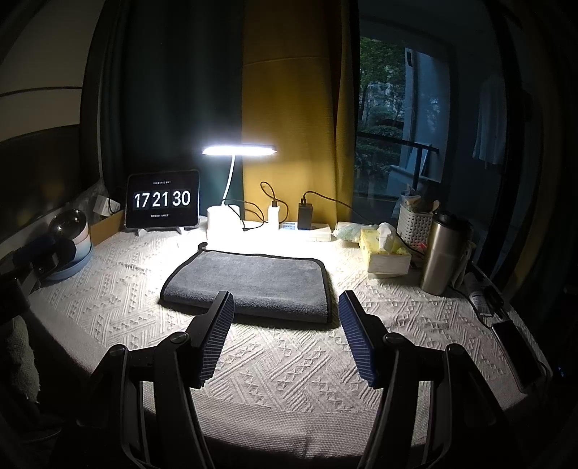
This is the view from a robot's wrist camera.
How long would a straight line from the spot at (459,125) to the tablet clock @ (163,199) be in cm? Digits only.
=> 239.4
Distance from camera to the spot at (220,166) minus distance to the spot at (442,232): what is it in cm? Digits only.
=> 28.7
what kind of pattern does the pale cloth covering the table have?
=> it has a raised, quilted-looking geometric pattern with diamonds and zigzag lines.
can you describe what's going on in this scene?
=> a table with a pale cloth on it sits by a window and some curtains, lit by a bright desk lamp in an otherwise dim room. a folded dark grey cloth lies in the middle, with a screen showing the time, a tissue box, a metal tumbler and some cables around it. two black gripper jaws reach in from the bottom of the view.
how far behind the spot at (451,293), depth-wise, is the tablet clock @ (163,199) in cm? Digits only.
=> 22.4
The point @ (307,231) and the tissue box @ (385,249): which of them is farther from the lens?
=> point @ (307,231)
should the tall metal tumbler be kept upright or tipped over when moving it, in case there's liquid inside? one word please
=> upright
